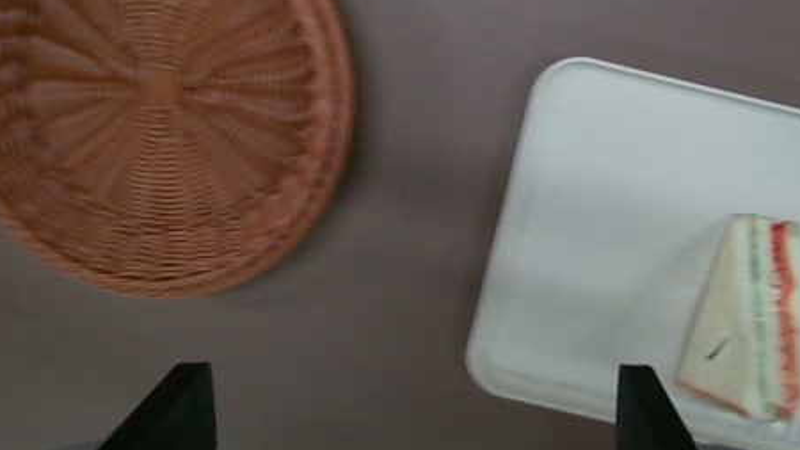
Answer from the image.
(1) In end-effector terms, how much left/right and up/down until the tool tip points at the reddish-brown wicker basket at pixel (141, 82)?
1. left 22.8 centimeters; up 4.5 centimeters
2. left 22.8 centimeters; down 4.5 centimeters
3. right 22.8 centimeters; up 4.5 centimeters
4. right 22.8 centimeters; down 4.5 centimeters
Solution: 1
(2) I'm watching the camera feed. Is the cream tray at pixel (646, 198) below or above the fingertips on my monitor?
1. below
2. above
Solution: 2
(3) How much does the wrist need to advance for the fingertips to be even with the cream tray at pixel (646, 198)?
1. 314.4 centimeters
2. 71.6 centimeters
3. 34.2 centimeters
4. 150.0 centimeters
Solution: 3
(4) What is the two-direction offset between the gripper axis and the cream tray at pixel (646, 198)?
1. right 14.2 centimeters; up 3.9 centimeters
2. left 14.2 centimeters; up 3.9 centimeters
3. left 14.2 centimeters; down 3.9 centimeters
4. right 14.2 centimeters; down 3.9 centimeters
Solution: 4
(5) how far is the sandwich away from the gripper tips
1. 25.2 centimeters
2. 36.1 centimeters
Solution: 2
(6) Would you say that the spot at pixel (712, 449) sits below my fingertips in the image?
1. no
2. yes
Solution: 2
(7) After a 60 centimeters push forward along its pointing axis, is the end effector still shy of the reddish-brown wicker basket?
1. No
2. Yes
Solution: 1
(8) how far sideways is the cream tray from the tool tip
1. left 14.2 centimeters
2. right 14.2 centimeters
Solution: 2
